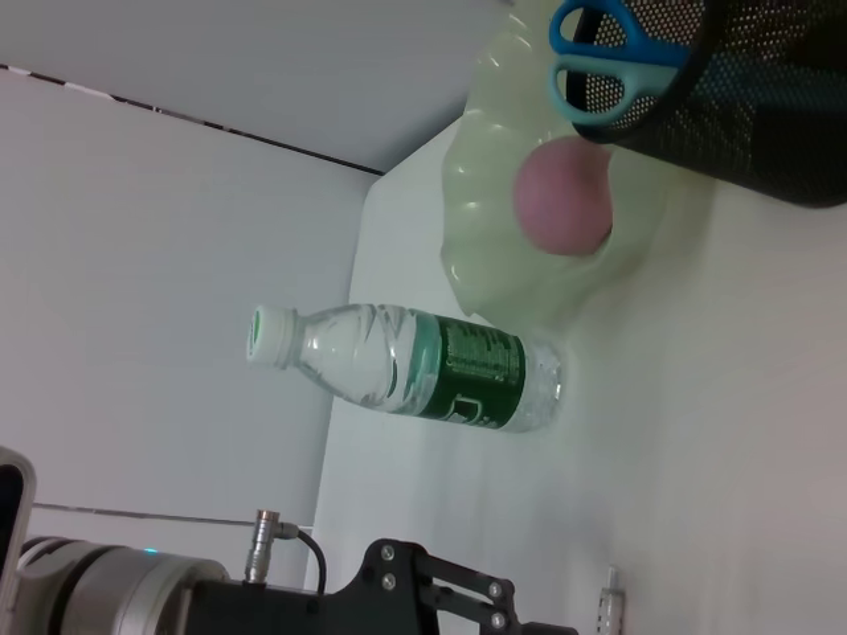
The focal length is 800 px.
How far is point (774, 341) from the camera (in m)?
0.33
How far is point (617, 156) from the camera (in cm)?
34.5
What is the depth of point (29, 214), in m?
0.76
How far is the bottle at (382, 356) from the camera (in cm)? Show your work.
True span ≈ 17.8 cm
Edges: (250, 327), (559, 396)
Apparent span = √((559 − 250)² + (396 − 327)²) = 317 px
Depth = focal length × true span / apparent span = 800 × 17.8 / 317 = 44.9 cm
